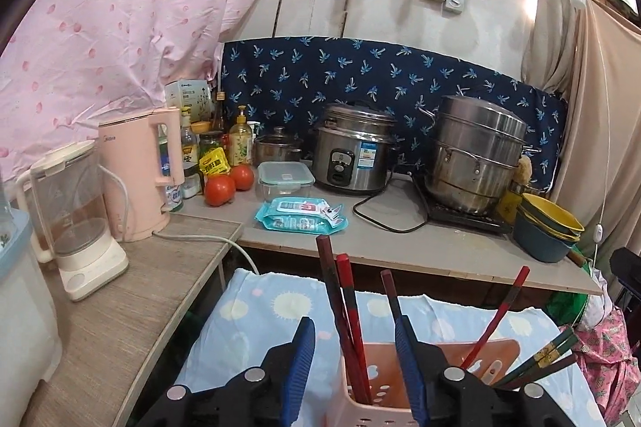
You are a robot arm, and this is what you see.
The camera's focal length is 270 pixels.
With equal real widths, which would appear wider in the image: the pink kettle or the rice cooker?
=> the pink kettle
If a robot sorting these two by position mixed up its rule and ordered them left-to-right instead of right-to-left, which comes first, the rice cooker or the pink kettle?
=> the pink kettle
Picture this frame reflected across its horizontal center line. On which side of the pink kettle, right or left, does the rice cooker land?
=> right
